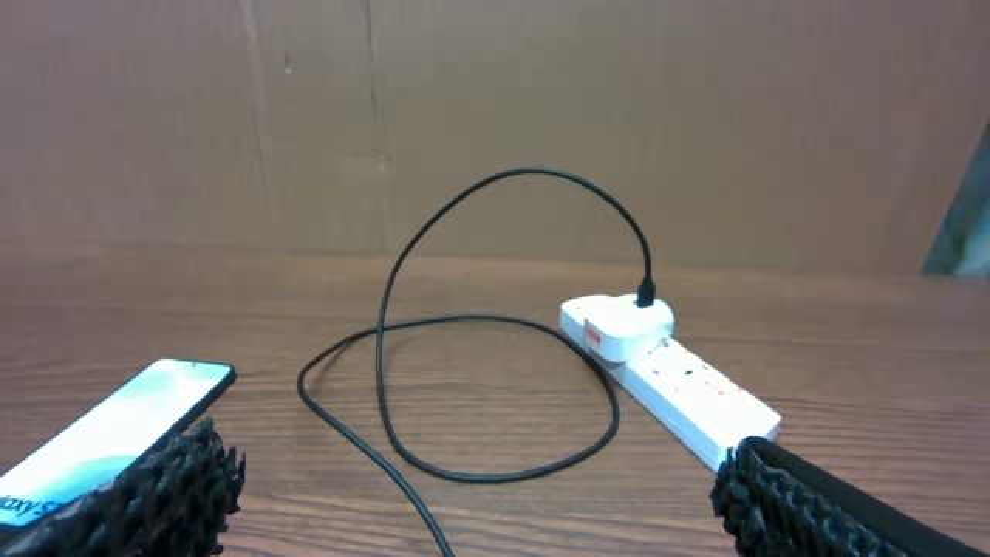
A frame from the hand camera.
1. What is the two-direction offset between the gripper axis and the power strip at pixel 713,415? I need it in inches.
5.9 inches right / 6.0 inches down
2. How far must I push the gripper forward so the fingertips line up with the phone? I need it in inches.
9.2 inches
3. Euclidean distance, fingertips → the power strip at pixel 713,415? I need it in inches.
11.4 inches
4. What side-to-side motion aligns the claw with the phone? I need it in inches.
9.8 inches left
